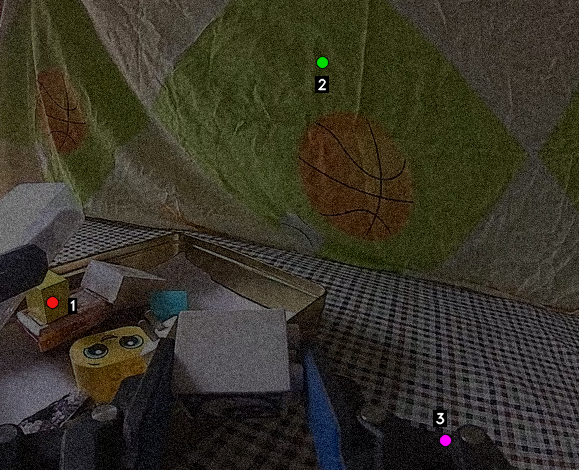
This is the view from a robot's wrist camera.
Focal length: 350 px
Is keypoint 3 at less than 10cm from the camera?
yes
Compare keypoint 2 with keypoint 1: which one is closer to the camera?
keypoint 1
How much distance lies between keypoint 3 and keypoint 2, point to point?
around 42.1cm
